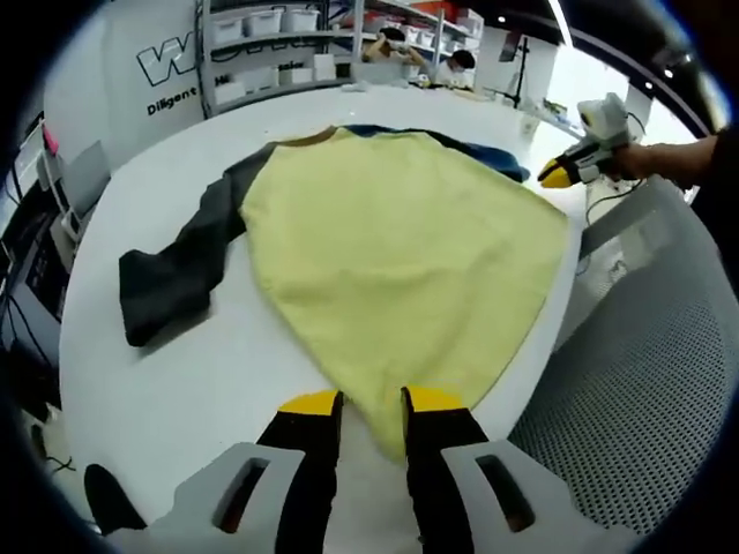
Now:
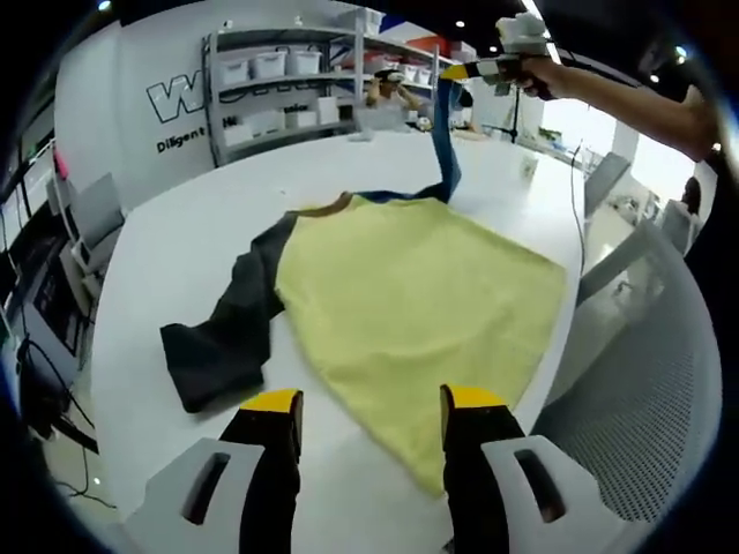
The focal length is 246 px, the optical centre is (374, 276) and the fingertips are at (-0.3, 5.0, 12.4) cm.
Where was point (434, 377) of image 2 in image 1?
[409, 306]
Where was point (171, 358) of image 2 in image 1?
[124, 289]
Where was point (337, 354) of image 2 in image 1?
[293, 273]
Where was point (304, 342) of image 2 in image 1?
[257, 259]
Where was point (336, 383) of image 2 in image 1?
[286, 305]
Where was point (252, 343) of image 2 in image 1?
[205, 265]
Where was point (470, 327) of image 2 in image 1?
[457, 253]
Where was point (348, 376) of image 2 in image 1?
[301, 297]
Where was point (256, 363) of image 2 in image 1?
[204, 286]
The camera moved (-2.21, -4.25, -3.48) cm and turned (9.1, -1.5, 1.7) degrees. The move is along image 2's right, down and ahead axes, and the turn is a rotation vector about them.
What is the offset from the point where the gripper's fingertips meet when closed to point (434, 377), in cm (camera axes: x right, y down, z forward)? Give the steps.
In image 1: (409, 306)
Lens distortion: too large to triangulate
Depth by eye: about 19.7 cm
Right of the camera: about 5.3 cm
Down from the camera: about 8.9 cm
Offset = (right, down, depth) - fingertips = (5.3, 8.9, 19.7) - (-0.3, 5.0, 12.4) = (5.6, 3.9, 7.3) cm
Between the fingers? no
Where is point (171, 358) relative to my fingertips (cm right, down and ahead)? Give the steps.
In image 1: (124, 289)
Lens distortion: too large to triangulate
Depth by eye: about 17.4 cm
Right of the camera: about -20.5 cm
Down from the camera: about 8.3 cm
Offset = (right, down, depth) - fingertips = (-20.5, 8.3, 17.4) - (-0.3, 5.0, 12.4) = (-20.2, 3.3, 5.0) cm
Between the fingers? no
